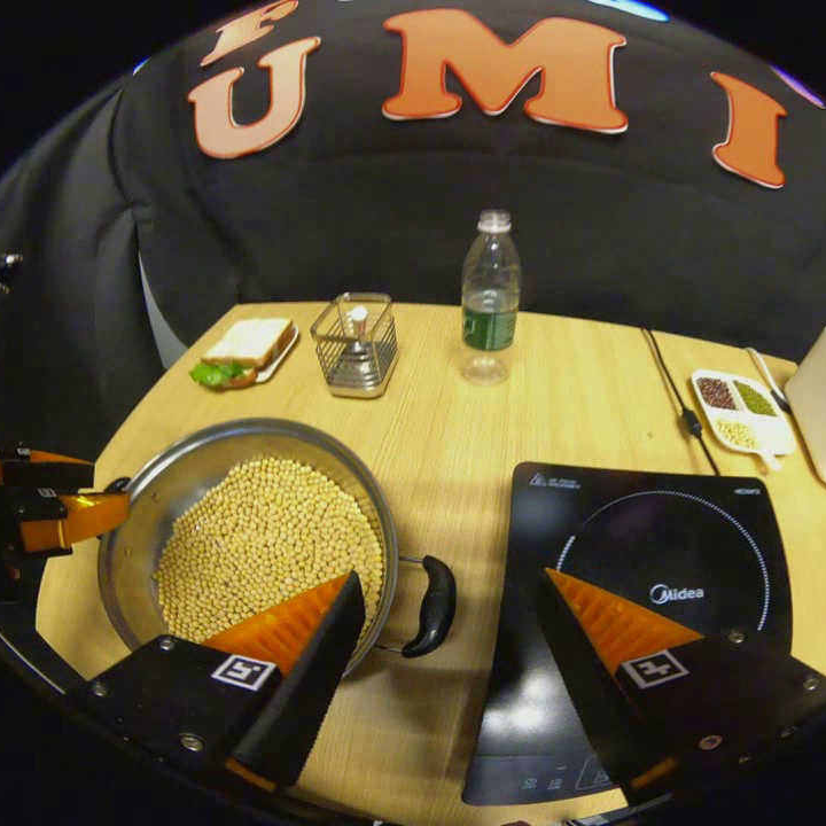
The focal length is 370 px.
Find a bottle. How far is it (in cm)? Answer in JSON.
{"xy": [493, 265], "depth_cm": 33.5}
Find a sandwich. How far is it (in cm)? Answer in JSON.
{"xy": [254, 342], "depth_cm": 46.3}
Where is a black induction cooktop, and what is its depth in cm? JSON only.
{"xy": [667, 537], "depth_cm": 23.6}
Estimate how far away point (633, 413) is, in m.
0.403
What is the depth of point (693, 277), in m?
0.488
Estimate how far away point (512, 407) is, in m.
0.414
